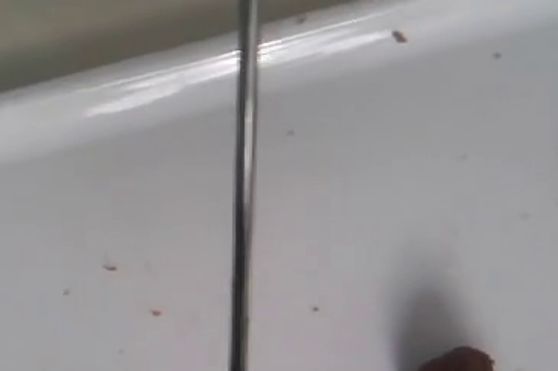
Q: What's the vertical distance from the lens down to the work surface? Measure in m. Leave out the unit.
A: 0.225
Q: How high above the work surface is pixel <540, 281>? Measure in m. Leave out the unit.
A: 0.000
